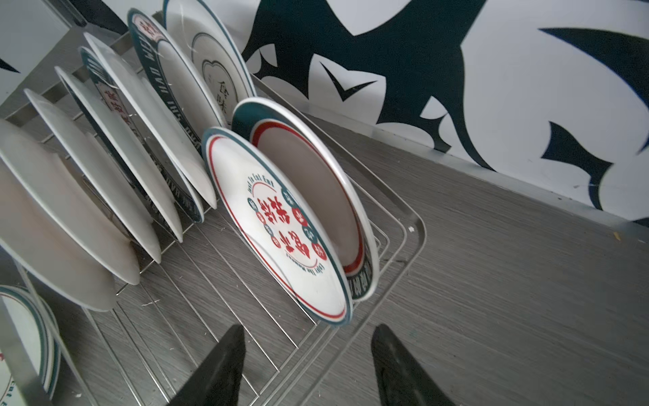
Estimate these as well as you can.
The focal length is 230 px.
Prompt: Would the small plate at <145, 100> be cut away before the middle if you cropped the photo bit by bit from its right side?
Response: no

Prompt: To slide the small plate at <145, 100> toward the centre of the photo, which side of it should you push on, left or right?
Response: left

